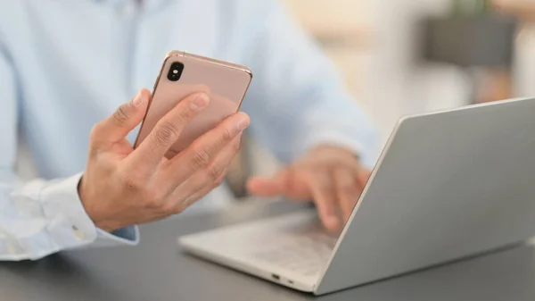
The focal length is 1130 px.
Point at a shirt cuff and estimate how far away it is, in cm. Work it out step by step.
Location: (77, 219)
Edge pixels: (40, 194), (131, 245)
Size in the image = √((131 − 40)² + (245 − 194)²) = 104 px
Real size ≈ 9.5 cm
Distance from the camera = focal length × real size / size in the image = 1130 × 9.5 / 104 = 103.2 cm
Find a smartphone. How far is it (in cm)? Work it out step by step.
Location: (190, 82)
Edge pixels: (134, 144), (244, 66)
Size in the image = √((244 − 134)² + (144 − 66)²) = 135 px
Real size ≈ 11.2 cm
Distance from the camera = focal length × real size / size in the image = 1130 × 11.2 / 135 = 93.7 cm
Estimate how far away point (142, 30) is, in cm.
135.3
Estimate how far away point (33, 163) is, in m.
1.331
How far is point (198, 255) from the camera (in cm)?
105.7
